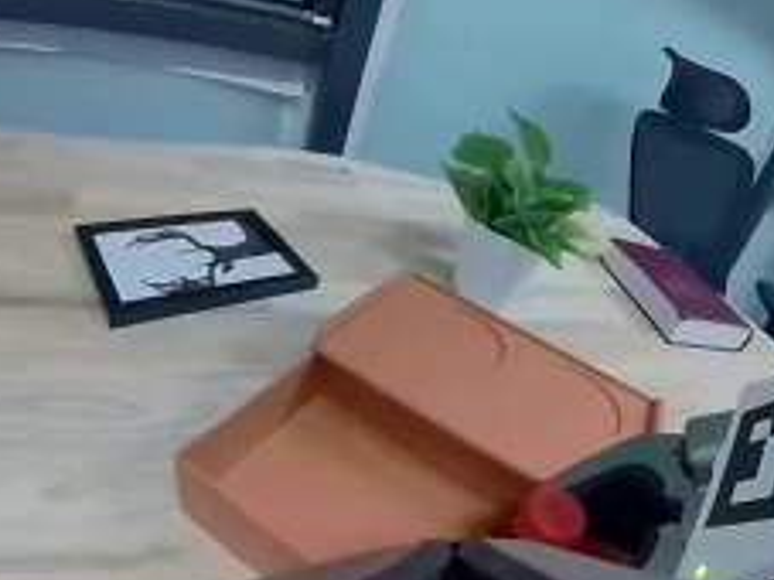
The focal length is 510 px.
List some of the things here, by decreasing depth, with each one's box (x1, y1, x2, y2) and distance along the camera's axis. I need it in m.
1. black office chair: [627, 48, 754, 290]; 1.182 m
2. maroon book: [604, 239, 754, 351]; 0.676 m
3. potted green plant: [447, 113, 593, 310]; 0.544 m
4. black picture frame: [75, 208, 321, 331]; 0.377 m
5. orange storage box: [177, 273, 661, 573]; 0.326 m

